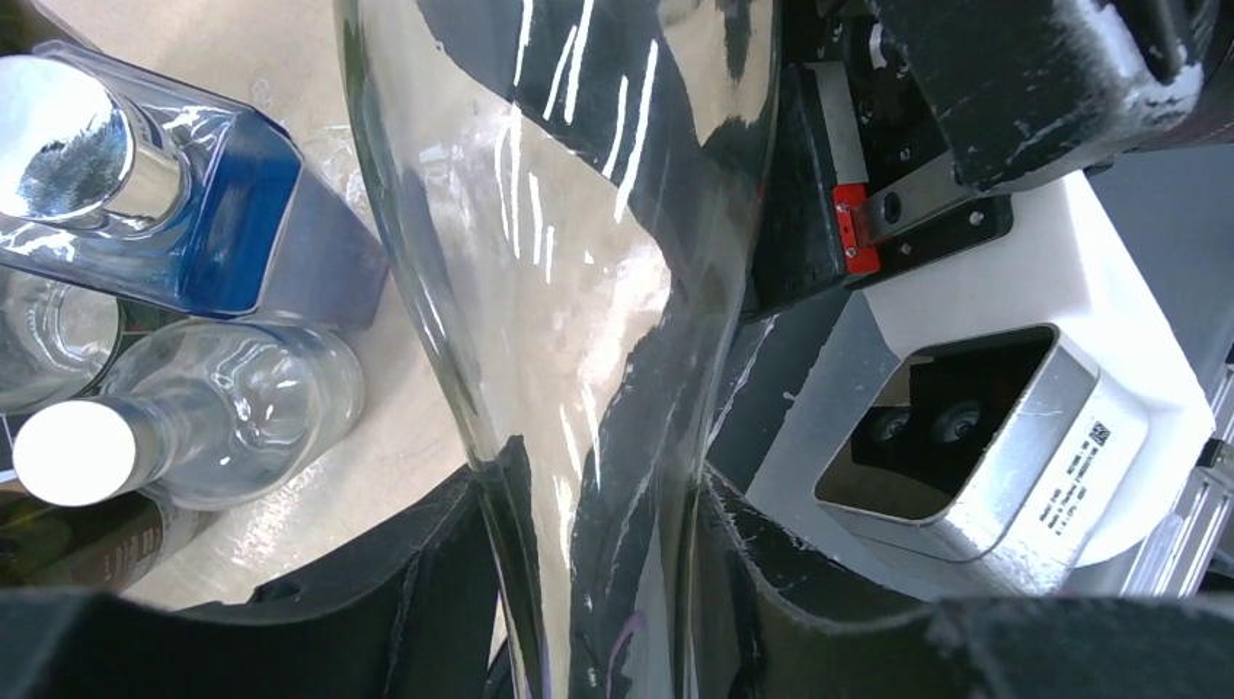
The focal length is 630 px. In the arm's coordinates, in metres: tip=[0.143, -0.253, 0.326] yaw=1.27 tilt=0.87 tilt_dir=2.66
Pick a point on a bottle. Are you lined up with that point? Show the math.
Bottle: pixel (169, 207)
Spot straight below the gripper: (519, 390)
Error right in the picture ≈ -0.102 m
Error up in the picture ≈ 0.059 m
Picture right, in the arm's axes = (cos(yaw), sin(yaw)) = (cos(1.27), sin(1.27)) = (0.296, 0.955)
Picture up, in the arm's axes = (-sin(yaw), cos(yaw)) = (-0.955, 0.296)
Move = error right × picture right + error up × picture up = -0.102 × (0.296, 0.955) + 0.059 × (-0.955, 0.296) = (-0.087, -0.080) m
Goal = tip + move = (0.143, -0.253) + (-0.087, -0.080) = (0.056, -0.333) m
Length of the move = √((-0.087)² + (-0.080)²) = 0.118 m
Lined up (within 0.02 m)? 0.118 ≥ 0.02, so no
